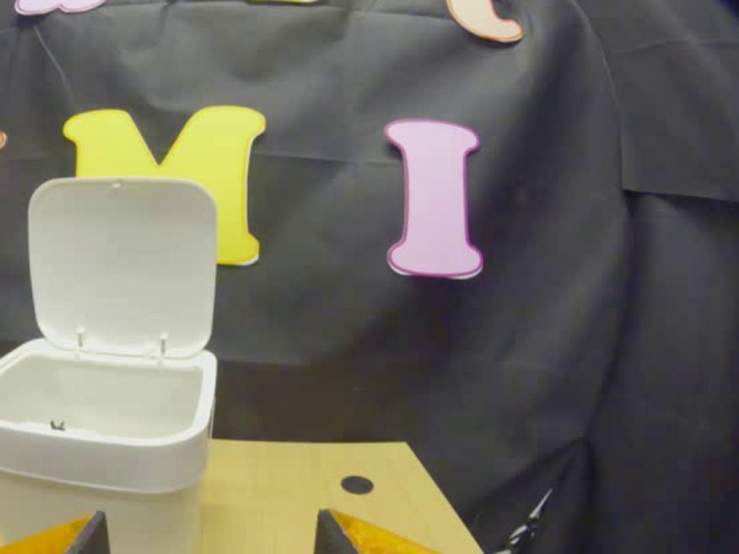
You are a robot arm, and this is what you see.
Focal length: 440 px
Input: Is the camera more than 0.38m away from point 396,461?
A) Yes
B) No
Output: A
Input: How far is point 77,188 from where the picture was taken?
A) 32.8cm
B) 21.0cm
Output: A
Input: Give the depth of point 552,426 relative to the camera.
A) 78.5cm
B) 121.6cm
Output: A
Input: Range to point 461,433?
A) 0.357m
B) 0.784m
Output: B
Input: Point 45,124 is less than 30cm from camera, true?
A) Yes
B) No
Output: B
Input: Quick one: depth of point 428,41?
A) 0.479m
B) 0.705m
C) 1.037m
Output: B
